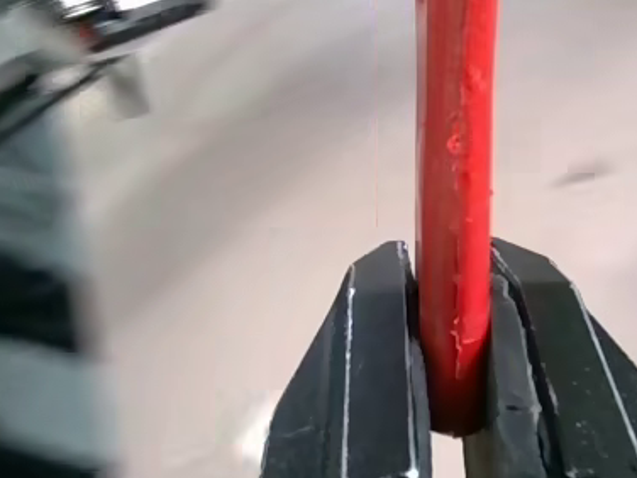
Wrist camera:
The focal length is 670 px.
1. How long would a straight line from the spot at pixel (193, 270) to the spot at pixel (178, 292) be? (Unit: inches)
0.4
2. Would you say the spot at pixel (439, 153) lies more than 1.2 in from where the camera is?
yes
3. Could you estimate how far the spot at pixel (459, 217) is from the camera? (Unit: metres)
0.064
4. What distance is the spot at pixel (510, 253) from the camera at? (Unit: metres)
0.082
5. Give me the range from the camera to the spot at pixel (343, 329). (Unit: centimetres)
7.4
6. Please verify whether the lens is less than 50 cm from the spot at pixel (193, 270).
yes
